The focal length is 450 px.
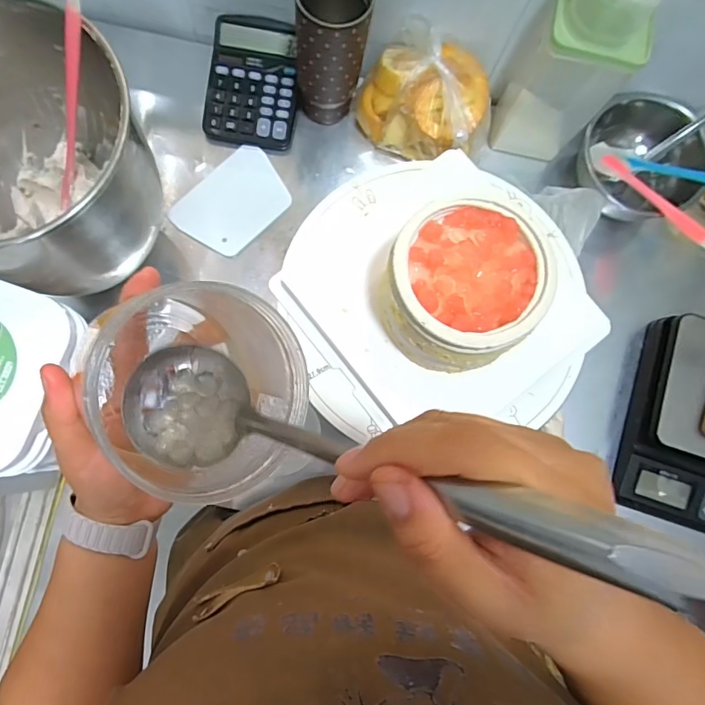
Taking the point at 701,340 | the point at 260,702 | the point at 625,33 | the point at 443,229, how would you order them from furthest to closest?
the point at 701,340 → the point at 625,33 → the point at 443,229 → the point at 260,702

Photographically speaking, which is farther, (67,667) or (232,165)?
(232,165)

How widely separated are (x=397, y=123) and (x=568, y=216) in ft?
0.80

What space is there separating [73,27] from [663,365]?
2.311 feet

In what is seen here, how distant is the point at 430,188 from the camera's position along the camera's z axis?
46.2cm

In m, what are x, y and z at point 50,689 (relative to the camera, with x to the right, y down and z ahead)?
(-0.185, 0.206, 0.231)

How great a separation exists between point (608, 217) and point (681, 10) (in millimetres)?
217

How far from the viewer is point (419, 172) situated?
472 mm

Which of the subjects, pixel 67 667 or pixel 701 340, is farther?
pixel 701 340

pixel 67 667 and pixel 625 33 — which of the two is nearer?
pixel 67 667

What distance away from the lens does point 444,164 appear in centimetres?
47.3

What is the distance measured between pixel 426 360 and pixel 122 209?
0.31 m

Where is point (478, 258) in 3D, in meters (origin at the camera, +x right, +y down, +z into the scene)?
(0.091, -0.066, 0.355)

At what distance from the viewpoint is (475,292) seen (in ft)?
1.14

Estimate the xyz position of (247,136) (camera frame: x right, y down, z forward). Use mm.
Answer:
(-144, -279, 610)

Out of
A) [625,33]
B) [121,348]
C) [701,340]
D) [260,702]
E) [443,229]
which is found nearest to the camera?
[260,702]

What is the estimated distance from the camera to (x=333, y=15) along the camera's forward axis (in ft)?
1.75

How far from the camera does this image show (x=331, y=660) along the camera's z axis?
0.649ft

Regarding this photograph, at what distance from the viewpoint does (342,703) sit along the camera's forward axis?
0.578 feet

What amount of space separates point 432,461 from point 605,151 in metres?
0.69

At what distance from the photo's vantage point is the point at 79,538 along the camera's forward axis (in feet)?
0.83

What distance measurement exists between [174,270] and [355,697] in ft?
1.65

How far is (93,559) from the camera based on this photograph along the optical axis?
0.832 ft
